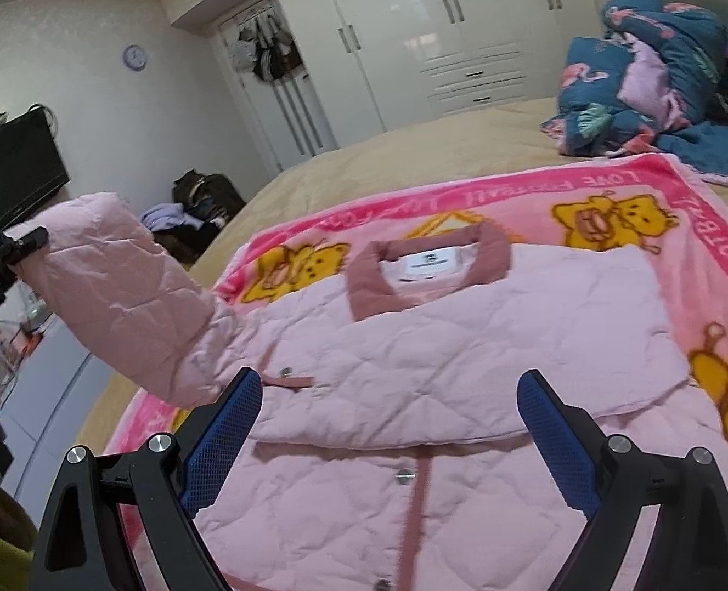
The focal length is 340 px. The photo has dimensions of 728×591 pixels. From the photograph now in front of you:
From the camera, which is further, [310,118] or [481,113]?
[310,118]

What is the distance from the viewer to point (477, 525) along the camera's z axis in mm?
190

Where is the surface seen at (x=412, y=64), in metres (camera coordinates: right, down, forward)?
(0.328, -1.688, 2.030)

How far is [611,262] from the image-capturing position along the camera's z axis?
0.971 ft

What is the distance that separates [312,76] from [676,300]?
8.729 feet

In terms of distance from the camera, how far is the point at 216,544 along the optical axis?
0.229 metres

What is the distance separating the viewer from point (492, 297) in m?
0.330

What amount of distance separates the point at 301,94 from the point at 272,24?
0.811m

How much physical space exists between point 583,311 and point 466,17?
2.524m

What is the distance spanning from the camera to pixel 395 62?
2038 millimetres

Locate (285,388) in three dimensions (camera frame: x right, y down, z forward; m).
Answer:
(-0.085, 0.099, 0.343)

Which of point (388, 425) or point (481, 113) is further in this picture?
point (481, 113)

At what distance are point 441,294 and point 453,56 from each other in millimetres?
2372

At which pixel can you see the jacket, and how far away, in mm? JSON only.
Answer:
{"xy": [447, 361], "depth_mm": 289}

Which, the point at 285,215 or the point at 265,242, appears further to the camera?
the point at 285,215

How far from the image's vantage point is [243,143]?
9.721 ft

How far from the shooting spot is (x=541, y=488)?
19.1 cm

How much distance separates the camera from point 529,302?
30.3cm
